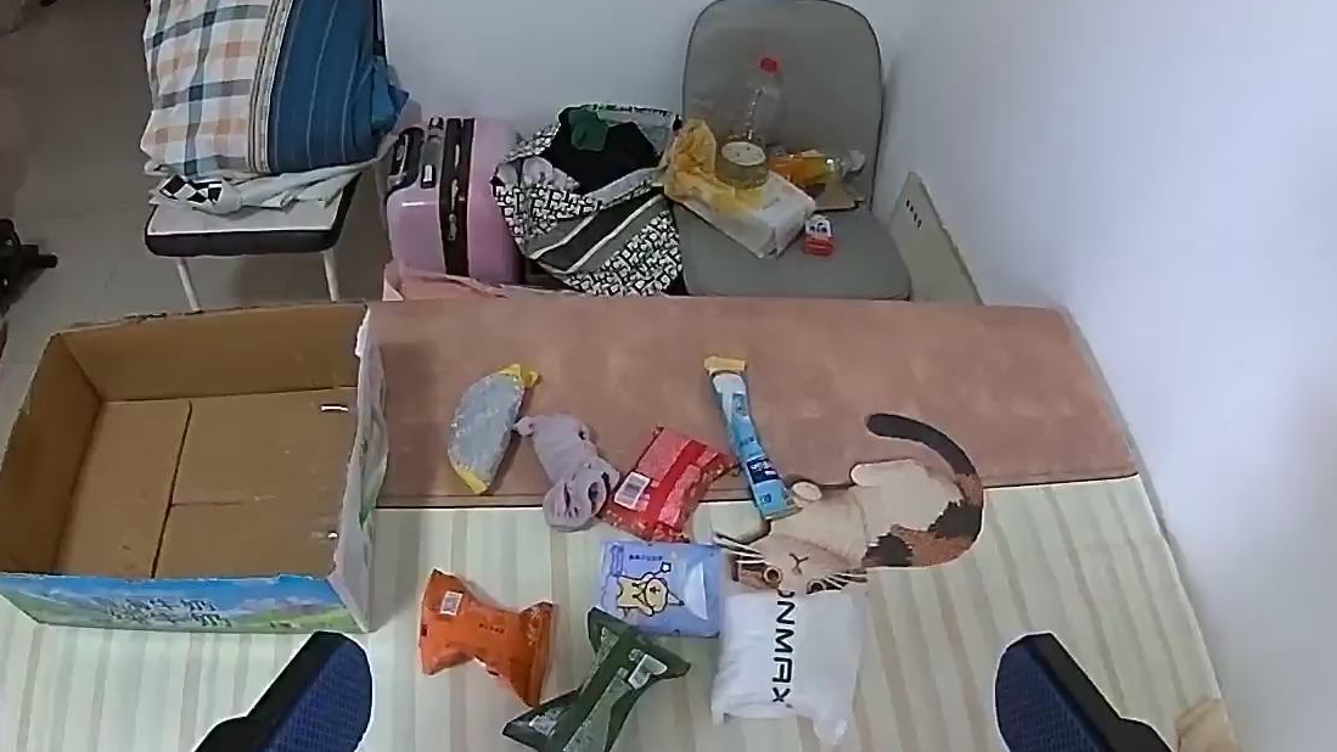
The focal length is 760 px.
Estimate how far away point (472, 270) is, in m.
1.344
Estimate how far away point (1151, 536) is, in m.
0.728
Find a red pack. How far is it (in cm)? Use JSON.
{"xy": [666, 483], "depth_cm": 65.9}
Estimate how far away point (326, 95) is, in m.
1.190
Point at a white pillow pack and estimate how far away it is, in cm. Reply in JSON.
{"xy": [787, 669], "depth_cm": 54.4}
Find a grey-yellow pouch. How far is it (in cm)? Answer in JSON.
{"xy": [483, 426], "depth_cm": 66.7}
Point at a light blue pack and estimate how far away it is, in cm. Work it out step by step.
Pixel: (662, 587)
Edge pixels: (598, 585), (721, 592)
Apparent size = √((721 - 598)² + (592 - 585)²) = 123 px
True size ≈ 9.9 cm
Depth = focal length · true size / apparent size = 760 · 9.9 / 123 = 61.2 cm
